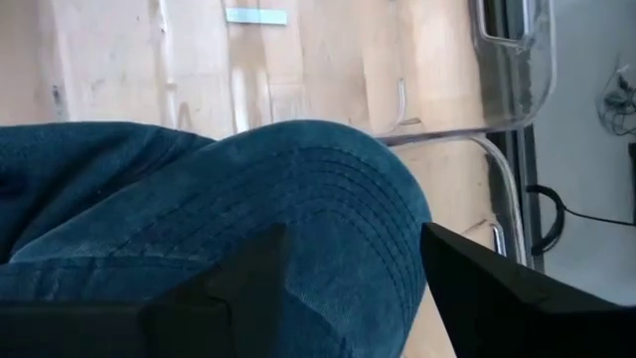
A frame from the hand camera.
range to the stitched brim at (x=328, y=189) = 108 mm.
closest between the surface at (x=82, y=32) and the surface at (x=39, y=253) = The surface at (x=39, y=253).
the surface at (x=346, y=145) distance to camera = 114 mm.
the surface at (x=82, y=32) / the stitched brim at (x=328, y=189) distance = 157 mm.
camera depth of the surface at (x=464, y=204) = 246 mm.
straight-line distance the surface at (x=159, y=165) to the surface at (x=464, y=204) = 218 mm.
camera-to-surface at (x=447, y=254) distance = 84 mm.
